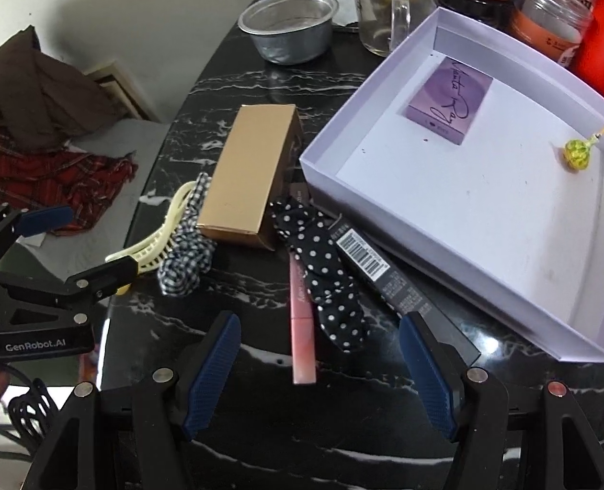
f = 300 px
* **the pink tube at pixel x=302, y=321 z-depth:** 0.17 m
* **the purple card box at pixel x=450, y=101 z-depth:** 0.19 m
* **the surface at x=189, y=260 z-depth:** 0.18 m
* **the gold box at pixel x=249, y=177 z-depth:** 0.18 m
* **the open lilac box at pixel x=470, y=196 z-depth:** 0.18 m
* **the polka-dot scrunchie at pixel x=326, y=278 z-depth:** 0.16 m
